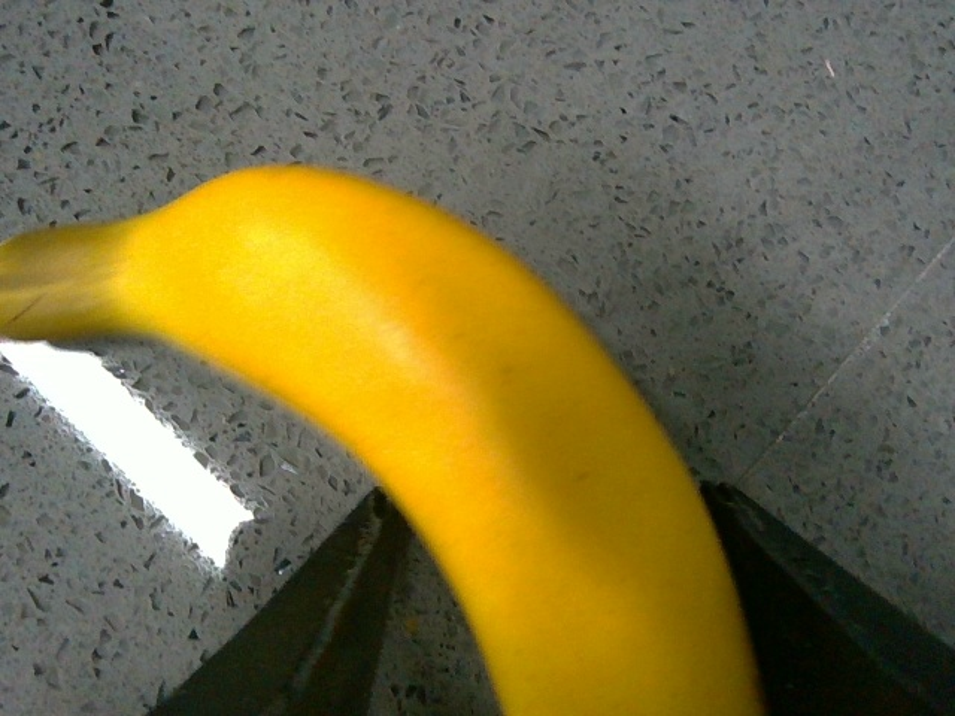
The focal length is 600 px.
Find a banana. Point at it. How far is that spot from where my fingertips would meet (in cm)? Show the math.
Where the fingertips would meet: pixel (524, 498), depth ~ 10.0 cm
Banana: pixel (333, 290), depth ~ 7.2 cm
Forward = object depth - fingertip depth = 7.2 - 10.0 = -2.8 cm
Right of the fingertips ~ -2.5 cm
Down from the fingertips ~ -3.2 cm
Total distance = sqrt(forward**2 + right**2 + down**2) = sqrt((-2.8)**2 + (-2.5)**2 + (-3.2)**2) = 4.9 cm
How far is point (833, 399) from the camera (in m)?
0.117
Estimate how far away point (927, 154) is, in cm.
12.5
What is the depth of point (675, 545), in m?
0.074
